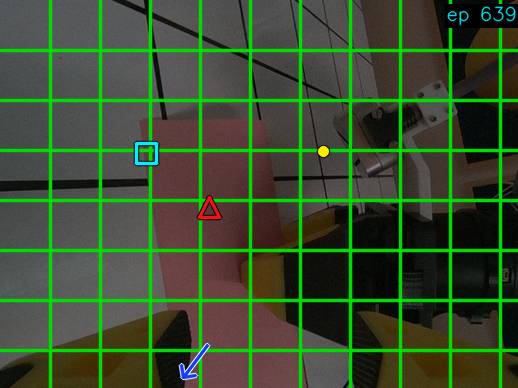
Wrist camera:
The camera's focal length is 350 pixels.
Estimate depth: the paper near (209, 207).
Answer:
0.210 metres
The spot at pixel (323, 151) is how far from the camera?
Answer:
0.376 metres
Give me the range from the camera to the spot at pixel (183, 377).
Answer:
0.089 metres
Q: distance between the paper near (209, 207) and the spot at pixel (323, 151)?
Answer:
0.200 metres
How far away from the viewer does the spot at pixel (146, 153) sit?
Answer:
0.186 metres
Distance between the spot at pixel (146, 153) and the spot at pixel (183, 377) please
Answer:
0.126 metres
